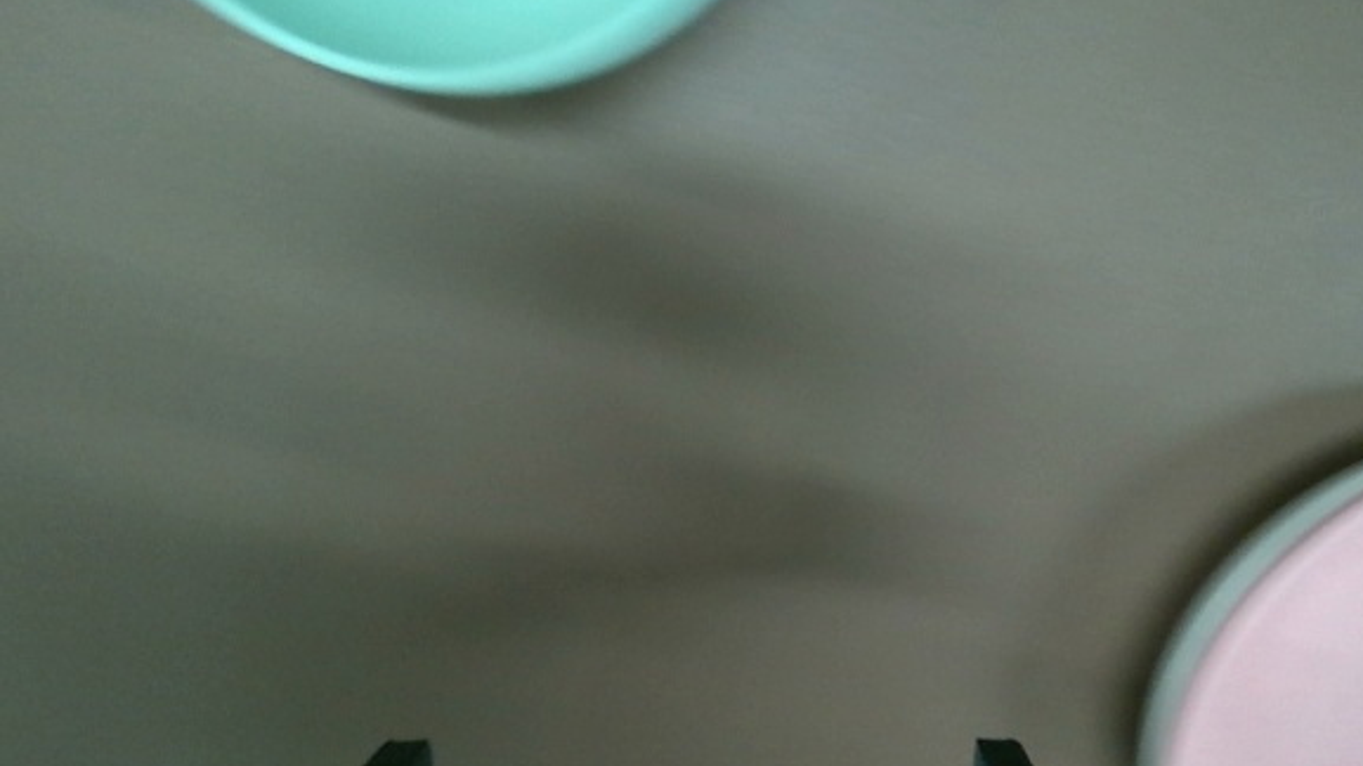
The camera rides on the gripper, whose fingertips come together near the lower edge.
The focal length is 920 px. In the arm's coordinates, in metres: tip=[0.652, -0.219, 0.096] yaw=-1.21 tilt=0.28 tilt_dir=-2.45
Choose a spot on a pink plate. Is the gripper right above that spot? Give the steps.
Pink plate: pixel (1326, 757)
Going straight down, the gripper lands at: (692, 501)
Error right in the picture ≈ 0.201 m
Error up in the picture ≈ -0.096 m
Picture right, in the arm's axes = (cos(yaw), sin(yaw)) = (cos(-1.21), sin(-1.21)) = (0.353, -0.936)
Picture up, in the arm's axes = (-sin(yaw), cos(yaw)) = (0.936, 0.353)
Move = error right × picture right + error up × picture up = 0.201 × (0.353, -0.936) + (-0.096) × (0.936, 0.353) = (-0.019, -0.222) m
Target = tip + move = (0.652, -0.219) + (-0.019, -0.222) = (0.633, -0.441) m
Length of the move = √((-0.019)² + (-0.222)²) = 0.223 m
Lined up (within 0.02 m)? 0.223 ≥ 0.02, so no
